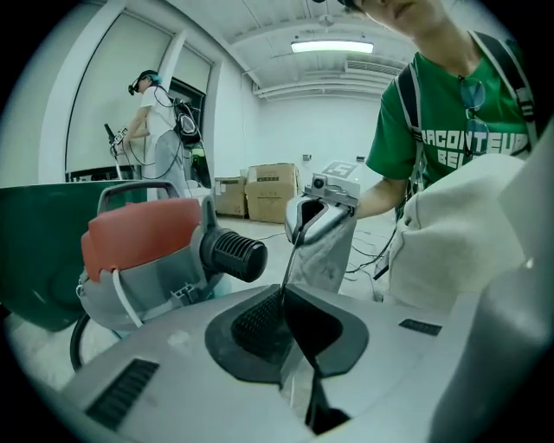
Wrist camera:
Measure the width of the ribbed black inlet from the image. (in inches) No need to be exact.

2 in

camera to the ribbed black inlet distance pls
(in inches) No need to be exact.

5 in

